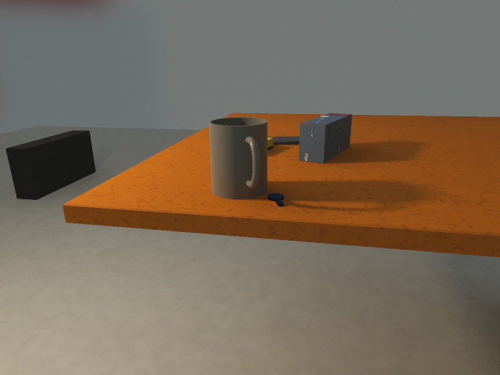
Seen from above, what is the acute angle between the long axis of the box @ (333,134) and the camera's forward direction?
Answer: 32 deg
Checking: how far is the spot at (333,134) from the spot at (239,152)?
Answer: 0.301 m
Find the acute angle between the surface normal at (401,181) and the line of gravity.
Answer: 0 deg
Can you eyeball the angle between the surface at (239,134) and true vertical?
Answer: 0 deg
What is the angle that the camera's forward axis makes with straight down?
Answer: 71 deg
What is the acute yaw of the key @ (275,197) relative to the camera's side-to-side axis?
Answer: 81 deg
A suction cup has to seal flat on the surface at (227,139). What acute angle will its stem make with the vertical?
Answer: 90 deg
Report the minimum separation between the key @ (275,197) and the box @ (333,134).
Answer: 0.204 m
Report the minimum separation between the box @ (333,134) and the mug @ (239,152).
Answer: 0.167 m
